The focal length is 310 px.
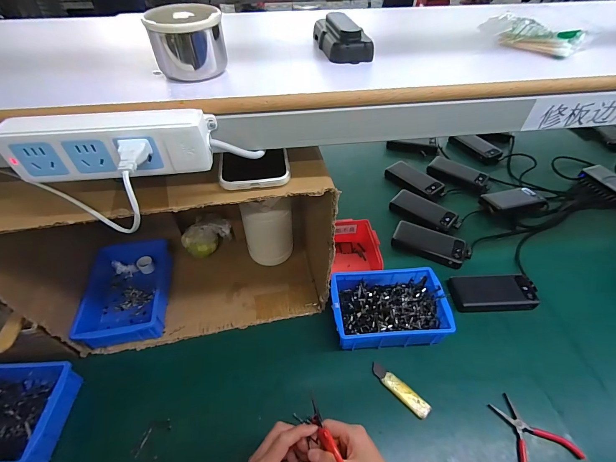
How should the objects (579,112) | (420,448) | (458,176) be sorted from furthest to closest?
(458,176) → (420,448) → (579,112)

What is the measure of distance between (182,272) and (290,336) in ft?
0.92

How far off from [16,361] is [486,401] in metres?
0.86

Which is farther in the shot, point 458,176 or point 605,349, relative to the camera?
point 458,176

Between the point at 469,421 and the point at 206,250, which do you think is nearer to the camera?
the point at 469,421

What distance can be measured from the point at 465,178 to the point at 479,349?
19.79 inches

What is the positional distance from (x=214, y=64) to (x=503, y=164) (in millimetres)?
972

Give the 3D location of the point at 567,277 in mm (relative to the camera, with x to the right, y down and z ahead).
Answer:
(560, 100, 676)

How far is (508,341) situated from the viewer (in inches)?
22.84

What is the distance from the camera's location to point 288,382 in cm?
53.8

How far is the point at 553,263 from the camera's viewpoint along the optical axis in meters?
0.70

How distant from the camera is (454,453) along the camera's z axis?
1.542 ft

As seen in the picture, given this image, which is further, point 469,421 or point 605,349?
point 605,349

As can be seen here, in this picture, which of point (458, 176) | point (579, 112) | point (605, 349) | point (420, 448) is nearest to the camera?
point (579, 112)

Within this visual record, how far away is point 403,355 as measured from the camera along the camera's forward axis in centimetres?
56.1

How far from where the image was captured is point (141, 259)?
0.67 metres

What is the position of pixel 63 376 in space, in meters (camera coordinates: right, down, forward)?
(-0.383, 0.227, 0.489)

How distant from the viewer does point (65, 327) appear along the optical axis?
52.4 centimetres

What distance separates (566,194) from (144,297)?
1.10 meters

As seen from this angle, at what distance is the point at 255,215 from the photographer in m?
0.58

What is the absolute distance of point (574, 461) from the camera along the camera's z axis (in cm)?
46.4

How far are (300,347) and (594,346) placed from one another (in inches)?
20.96

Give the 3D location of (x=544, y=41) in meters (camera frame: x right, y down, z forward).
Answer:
(0.271, -0.217, 0.358)
